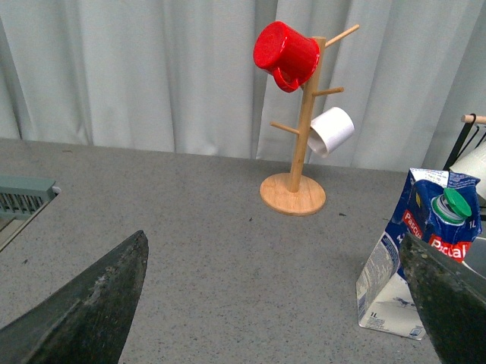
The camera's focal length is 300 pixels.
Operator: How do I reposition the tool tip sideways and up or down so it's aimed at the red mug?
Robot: Right by 4.8 centimeters and up by 2.0 centimeters.
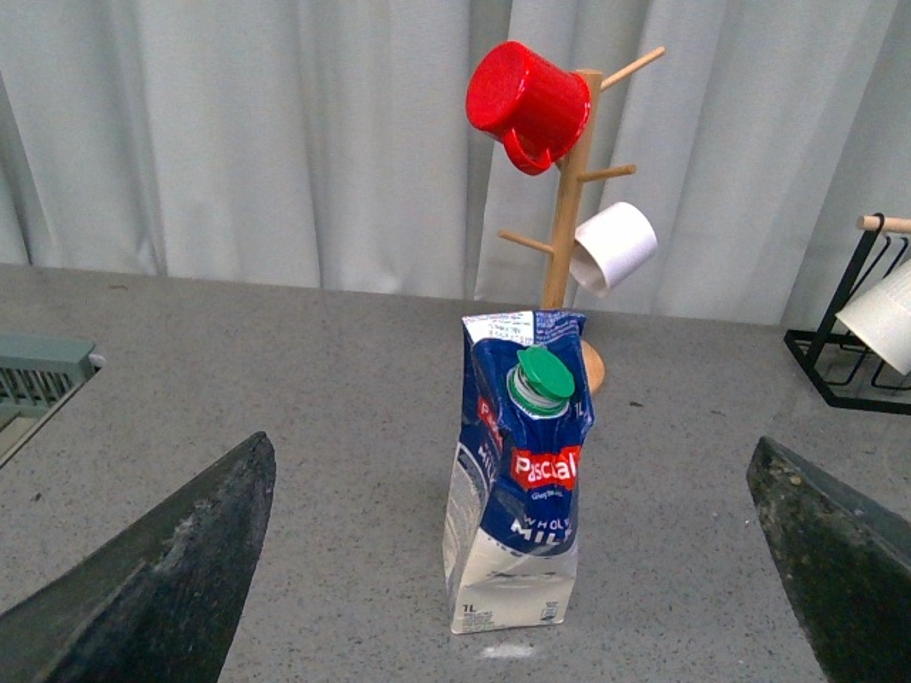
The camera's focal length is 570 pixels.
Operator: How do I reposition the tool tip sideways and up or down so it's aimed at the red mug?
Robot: Right by 3.9 centimeters and up by 2.0 centimeters.
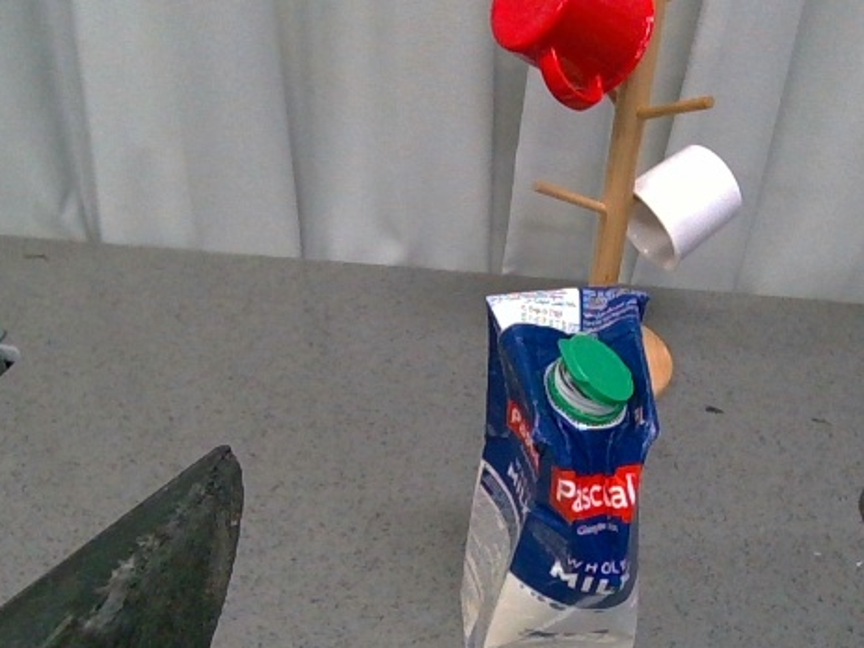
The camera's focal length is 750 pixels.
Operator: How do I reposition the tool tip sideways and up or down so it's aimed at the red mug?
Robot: Right by 4.4 centimeters and up by 1.8 centimeters.
